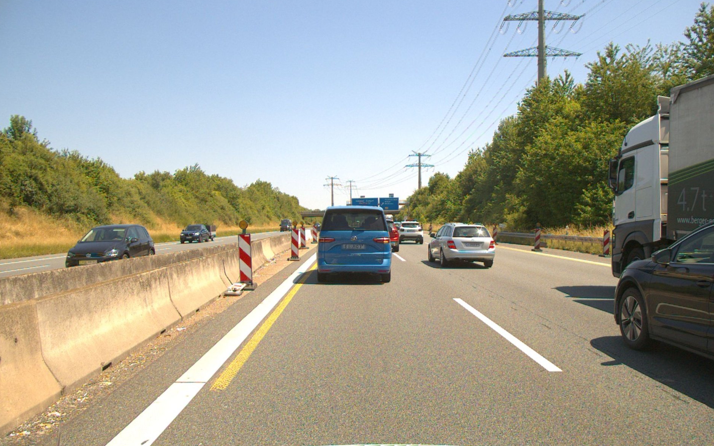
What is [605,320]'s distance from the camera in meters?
9.45

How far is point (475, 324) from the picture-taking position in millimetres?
9202

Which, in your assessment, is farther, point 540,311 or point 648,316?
point 540,311

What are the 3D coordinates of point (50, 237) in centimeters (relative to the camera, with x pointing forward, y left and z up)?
(4980, 2475, -113)

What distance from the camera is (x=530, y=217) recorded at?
56.8m

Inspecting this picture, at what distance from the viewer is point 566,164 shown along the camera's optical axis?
44.2 m

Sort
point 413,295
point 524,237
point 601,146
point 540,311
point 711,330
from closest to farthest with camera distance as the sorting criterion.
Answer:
1. point 711,330
2. point 540,311
3. point 413,295
4. point 601,146
5. point 524,237

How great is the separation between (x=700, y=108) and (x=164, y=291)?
9.72m

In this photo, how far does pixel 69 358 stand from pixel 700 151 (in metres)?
10.6

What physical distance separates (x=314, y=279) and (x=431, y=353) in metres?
9.17

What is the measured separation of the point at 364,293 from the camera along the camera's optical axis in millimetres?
13110

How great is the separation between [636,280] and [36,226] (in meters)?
50.8

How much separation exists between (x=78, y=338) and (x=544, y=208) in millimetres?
46066

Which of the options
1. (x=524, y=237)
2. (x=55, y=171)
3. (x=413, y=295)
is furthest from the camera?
(x=55, y=171)

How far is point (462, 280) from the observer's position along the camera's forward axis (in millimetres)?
15890

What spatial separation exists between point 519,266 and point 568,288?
7.14 m

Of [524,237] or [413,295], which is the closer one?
[413,295]

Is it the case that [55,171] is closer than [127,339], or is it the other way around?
[127,339]

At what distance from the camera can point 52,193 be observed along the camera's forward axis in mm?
55432

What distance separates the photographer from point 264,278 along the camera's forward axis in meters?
16.6

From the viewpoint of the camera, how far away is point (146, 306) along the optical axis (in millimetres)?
8067

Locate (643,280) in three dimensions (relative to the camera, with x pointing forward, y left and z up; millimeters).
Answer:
(7248, -3414, -655)

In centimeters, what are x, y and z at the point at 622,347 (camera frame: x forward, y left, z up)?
(743, -324, -145)
